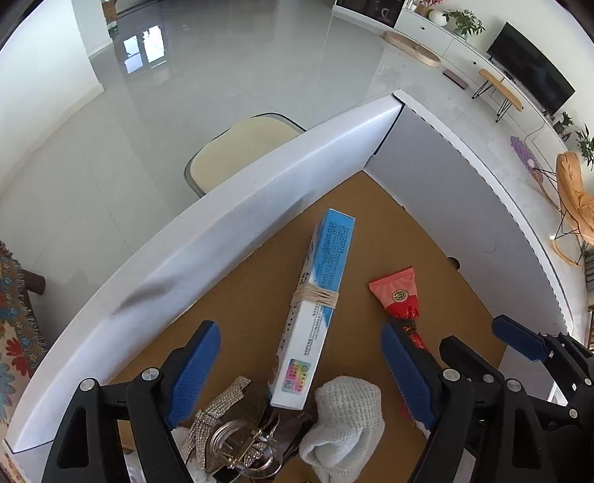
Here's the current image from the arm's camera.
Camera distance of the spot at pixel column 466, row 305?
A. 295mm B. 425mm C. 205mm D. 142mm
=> C.
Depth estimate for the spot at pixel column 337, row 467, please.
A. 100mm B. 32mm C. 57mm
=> A.
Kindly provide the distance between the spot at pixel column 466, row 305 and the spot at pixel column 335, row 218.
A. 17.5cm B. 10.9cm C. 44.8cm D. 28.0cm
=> A.
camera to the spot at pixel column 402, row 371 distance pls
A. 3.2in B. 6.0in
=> A.
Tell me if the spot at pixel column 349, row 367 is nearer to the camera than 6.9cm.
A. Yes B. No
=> B.
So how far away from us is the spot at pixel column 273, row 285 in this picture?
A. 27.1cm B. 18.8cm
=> B.
